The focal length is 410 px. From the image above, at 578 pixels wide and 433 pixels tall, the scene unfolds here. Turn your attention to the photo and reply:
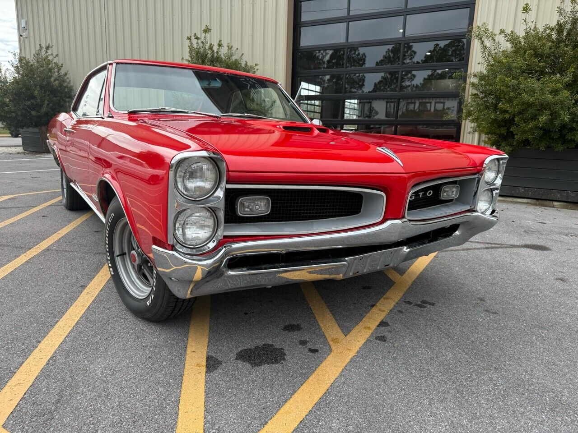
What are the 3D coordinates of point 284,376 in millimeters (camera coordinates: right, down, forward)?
(-22, 761, 1943)

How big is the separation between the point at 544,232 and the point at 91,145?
5.05m

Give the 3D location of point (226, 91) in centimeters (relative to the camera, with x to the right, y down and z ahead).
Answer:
(-50, -101, 333)

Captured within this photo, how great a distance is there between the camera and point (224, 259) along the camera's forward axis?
1.76 metres

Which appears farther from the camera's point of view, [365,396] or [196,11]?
[196,11]

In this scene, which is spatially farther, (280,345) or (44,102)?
(44,102)

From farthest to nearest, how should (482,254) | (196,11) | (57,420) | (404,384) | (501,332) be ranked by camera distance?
1. (196,11)
2. (482,254)
3. (501,332)
4. (404,384)
5. (57,420)

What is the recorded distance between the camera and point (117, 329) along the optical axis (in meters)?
2.32

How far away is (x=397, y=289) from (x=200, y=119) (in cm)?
188

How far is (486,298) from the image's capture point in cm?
295

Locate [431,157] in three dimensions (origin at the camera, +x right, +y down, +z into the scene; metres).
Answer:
(0.84, -0.35, 2.41)

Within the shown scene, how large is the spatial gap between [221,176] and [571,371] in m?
1.99

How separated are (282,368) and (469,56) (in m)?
8.91

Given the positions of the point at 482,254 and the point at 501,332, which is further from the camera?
the point at 482,254

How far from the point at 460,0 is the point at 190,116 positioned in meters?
8.55

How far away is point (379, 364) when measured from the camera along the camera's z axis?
6.78 ft

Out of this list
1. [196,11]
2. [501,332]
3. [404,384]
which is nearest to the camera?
[404,384]

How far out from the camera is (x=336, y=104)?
1058 cm

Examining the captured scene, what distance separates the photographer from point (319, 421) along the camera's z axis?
1.65 meters

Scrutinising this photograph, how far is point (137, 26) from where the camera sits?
42.9ft

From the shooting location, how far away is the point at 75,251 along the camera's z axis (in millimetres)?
3664

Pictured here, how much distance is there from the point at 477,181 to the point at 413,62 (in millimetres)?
7781

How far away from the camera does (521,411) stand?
5.75ft
